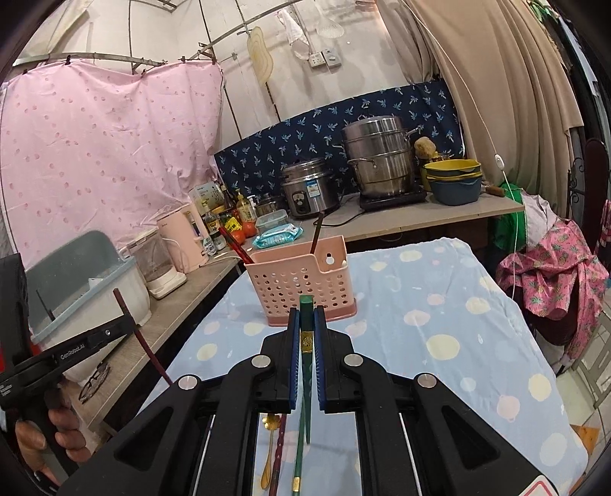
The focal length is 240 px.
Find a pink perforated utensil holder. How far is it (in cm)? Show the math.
Location: (285, 272)
Edges: (256, 292), (349, 275)
Size in pixels = sqrt((349 - 256)**2 + (292 - 275)**2) = 95 px
Real size ~ 18.1 cm
Depth = focal length * real size / size in pixels = 240 * 18.1 / 95 = 45.7 cm
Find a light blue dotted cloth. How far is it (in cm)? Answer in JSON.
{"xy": [431, 310], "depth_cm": 37.9}
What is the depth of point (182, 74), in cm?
92.6
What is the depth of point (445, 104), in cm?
86.7
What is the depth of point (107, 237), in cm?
54.2
